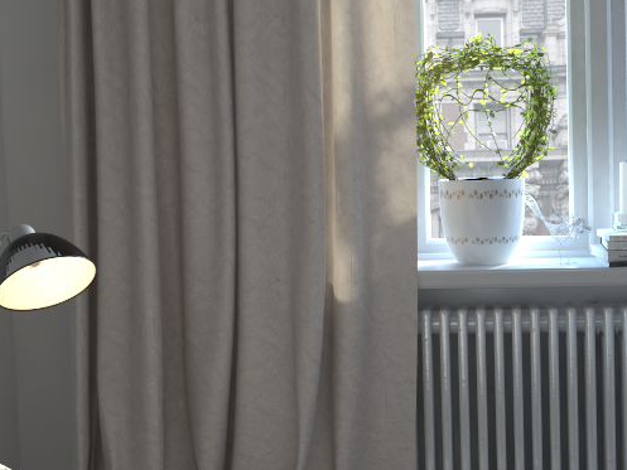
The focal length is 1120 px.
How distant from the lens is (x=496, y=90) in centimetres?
287

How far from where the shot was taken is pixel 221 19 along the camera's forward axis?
2.59 m

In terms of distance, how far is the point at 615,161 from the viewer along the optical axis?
281 centimetres

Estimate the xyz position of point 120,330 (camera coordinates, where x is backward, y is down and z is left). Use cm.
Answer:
(-265, 22, 45)

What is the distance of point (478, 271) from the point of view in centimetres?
261

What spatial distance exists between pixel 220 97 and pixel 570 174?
3.03 ft

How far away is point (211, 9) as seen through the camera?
2608 mm

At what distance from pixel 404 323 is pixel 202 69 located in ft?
2.49

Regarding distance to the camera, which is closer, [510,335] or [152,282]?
[152,282]

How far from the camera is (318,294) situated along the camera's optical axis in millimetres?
2551

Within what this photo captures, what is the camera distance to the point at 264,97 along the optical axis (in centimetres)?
260

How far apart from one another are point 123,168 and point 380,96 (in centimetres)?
63

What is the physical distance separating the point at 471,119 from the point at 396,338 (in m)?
0.64

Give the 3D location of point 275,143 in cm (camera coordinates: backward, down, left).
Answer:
(-261, -21, 9)

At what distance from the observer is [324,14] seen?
8.63ft

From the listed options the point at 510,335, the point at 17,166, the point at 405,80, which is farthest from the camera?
the point at 17,166

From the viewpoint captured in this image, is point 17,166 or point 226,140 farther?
point 17,166

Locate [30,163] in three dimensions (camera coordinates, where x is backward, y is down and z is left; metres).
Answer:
(-2.97, -0.19, 0.73)

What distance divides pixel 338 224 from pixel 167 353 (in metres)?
0.52

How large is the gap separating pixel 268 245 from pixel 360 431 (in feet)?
1.60

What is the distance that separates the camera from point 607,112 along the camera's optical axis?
110 inches

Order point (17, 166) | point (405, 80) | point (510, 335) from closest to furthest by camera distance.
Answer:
point (405, 80), point (510, 335), point (17, 166)
